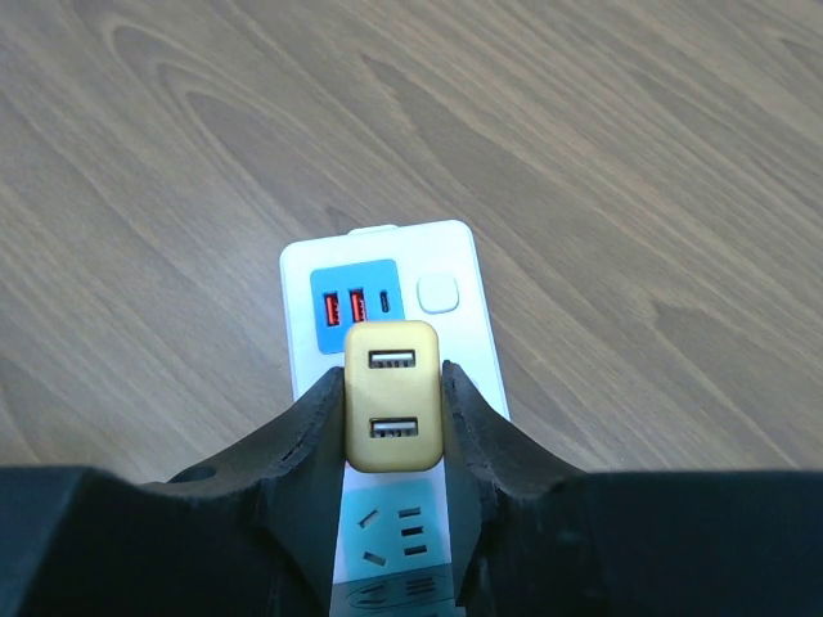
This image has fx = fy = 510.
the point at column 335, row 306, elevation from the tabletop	0.031 m
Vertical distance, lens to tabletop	0.220 m
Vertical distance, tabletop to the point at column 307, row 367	0.030 m
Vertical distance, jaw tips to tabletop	0.071 m
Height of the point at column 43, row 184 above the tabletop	0.000 m
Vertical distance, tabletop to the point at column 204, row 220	0.000 m
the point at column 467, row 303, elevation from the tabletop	0.031 m
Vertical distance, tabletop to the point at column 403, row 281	0.031 m
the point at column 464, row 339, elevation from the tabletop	0.031 m
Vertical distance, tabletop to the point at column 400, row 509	0.030 m
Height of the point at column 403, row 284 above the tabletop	0.031 m
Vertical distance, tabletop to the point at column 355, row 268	0.032 m
